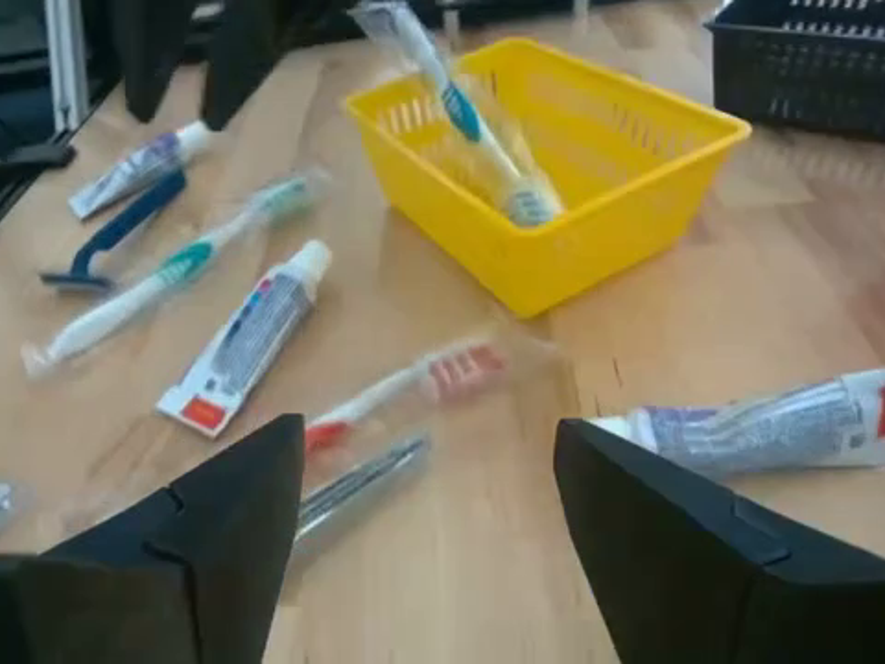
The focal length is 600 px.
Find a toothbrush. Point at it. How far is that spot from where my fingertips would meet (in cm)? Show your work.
Where the fingertips would meet: pixel (444, 437), depth: about 10.9 cm
Toothbrush: pixel (277, 201), depth: about 33.3 cm
Forward = object depth - fingertip depth = 33.3 - 10.9 = 22.4 cm
Right of the fingertips: about -7.1 cm
Down from the fingertips: about -9.3 cm
Straight-line distance = sqrt(forward^2 + right^2 + down^2) = sqrt(22.4^2 + (-7.1)^2 + (-9.3)^2) = 25.3 cm
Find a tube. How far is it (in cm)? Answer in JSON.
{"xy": [203, 399], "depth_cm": 24.8}
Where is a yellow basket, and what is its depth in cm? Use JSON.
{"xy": [631, 146], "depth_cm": 28.1}
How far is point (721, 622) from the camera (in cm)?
6.3
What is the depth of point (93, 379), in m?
0.272
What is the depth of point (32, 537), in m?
0.217
